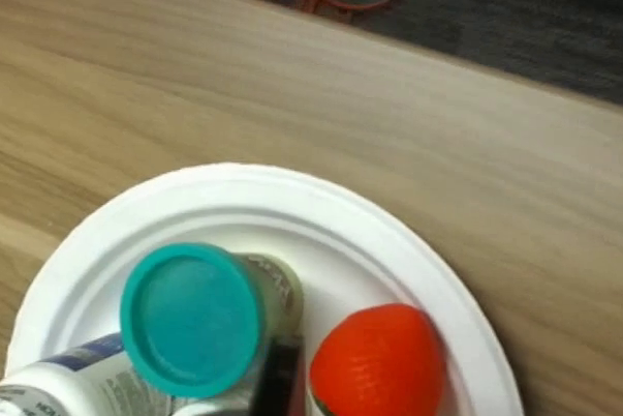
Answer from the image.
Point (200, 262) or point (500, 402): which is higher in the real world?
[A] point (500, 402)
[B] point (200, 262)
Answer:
B
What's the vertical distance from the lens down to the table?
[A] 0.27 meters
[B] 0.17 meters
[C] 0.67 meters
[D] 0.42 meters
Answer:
A
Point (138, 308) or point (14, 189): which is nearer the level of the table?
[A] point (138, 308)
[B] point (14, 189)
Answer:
B
